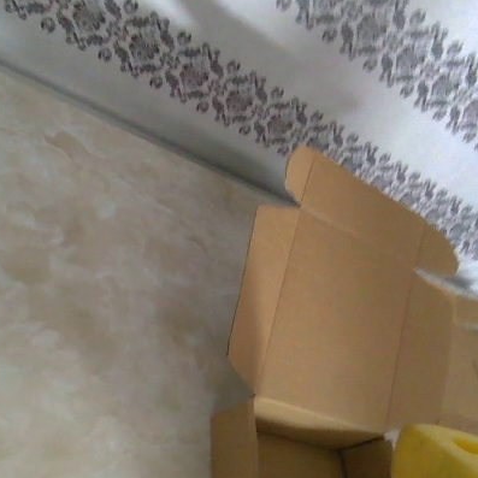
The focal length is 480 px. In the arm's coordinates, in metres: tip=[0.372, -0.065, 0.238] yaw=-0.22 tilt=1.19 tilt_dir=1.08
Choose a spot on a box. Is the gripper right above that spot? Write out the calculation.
Box: at (336, 318)
Spot straight below the gripper: below the image
Error right in the image ≈ 0.229 m
Error up in the image ≈ 0.169 m
Image right, in the arm's axes = (cos(yaw), sin(yaw)) = (cos(-0.22), sin(-0.22)) = (0.976, -0.218)
Image up, in the arm's axes = (-sin(yaw), cos(yaw)) = (0.218, 0.976)
Move = error right * image right + error up * image up = 0.229 * (0.976, -0.218) + 0.169 * (0.218, 0.976) = (0.260, 0.115) m
New position = tip + move = (0.372, -0.065) + (0.260, 0.115) = (0.632, 0.050) m
Distance to move = sqrt(0.260^2 + 0.115^2) = 0.284 m
Lined up (within 0.02 m)? 0.284 >= 0.02, so no
